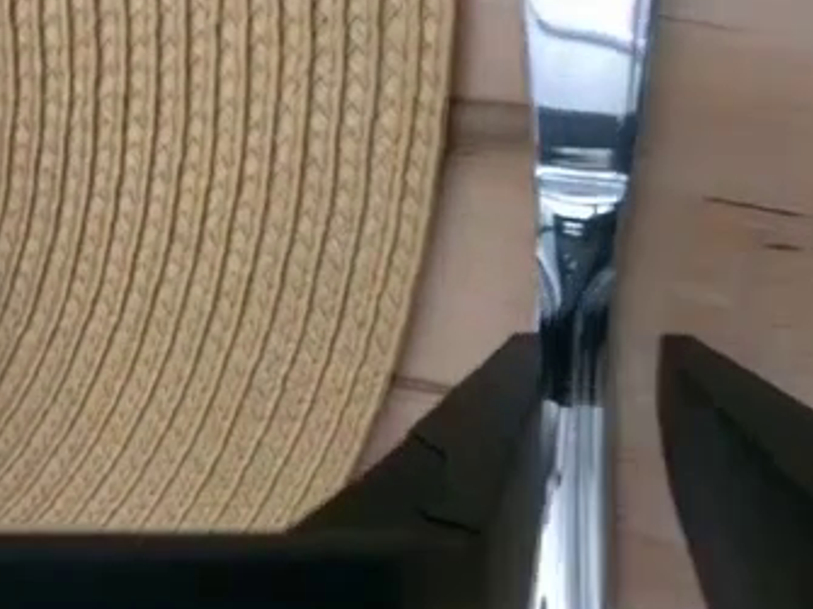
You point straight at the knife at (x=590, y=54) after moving 0 cm left and 4 cm up.
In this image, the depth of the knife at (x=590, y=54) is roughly 10 cm.
